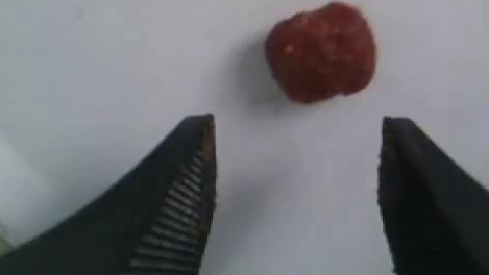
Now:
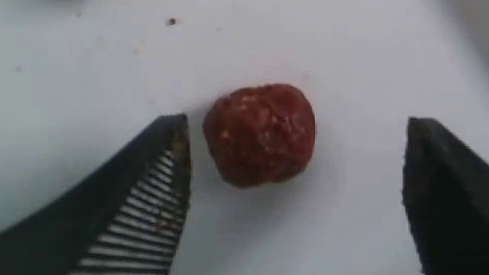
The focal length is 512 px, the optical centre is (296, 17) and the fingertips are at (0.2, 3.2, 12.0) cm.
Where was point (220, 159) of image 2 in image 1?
[283, 79]
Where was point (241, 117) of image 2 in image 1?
[303, 32]
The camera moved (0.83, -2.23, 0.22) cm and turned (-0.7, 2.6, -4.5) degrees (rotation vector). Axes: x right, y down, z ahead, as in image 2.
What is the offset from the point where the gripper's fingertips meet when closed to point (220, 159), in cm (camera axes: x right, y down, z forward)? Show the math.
In image 1: (283, 79)
Lens distortion: small
With the camera's turn undone = (283, 79) rotated by (0.7, -2.6, 4.5) degrees = (255, 71)
Parallax in y = 71 - 159 = -88 px
Pixels from centre = 71 - 17 = 54 px
Depth = (focal length * move down - pixels from centre * move ahead) / parallax = (512 * (-2.23) - 54 * 0.22) / (-88) = (-1141.76 - 11.88) / (-88) = -1153.64 / (-88) = 13.1 cm
Right of the camera = (x - centre x) * depth / focal length = (220 - 296) * 13.1 / 512 = -1.9 cm
Down from the camera = (y - centre y) * depth / focal length = (159 - 17) * 13.1 / 512 = 3.6 cm
Offset = (right, down, depth) - fingertips = (-1.9, 3.6, 13.1) - (0.2, 3.2, 12.0) = (-2.1, 0.4, 1.1) cm
Between the fingers? maybe
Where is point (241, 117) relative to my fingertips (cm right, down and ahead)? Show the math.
In image 1: (303, 32)
Lens distortion: small
With the camera's turn undone = (303, 32) rotated by (0.7, -2.6, 4.5) degrees = (279, 25)
Parallax in y = 25 - 117 = -92 px
Pixels from centre = 25 - 17 = 8 px
Depth = (focal length * move down - pixels from centre * move ahead) / parallax = (512 * (-2.23) - 8 * 0.22) / (-92) = (-1141.76 - 1.76) / (-92) = -1143.52 / (-92) = 12.4 cm
Right of the camera = (x - centre x) * depth / focal length = (241 - 296) * 12.4 / 512 = -1.3 cm
Down from the camera = (y - centre y) * depth / focal length = (117 - 17) * 12.4 / 512 = 2.4 cm
Offset = (right, down, depth) - fingertips = (-1.3, 2.4, 12.4) - (0.2, 3.2, 12.0) = (-1.5, -0.8, 0.4) cm
Between the fingers? maybe
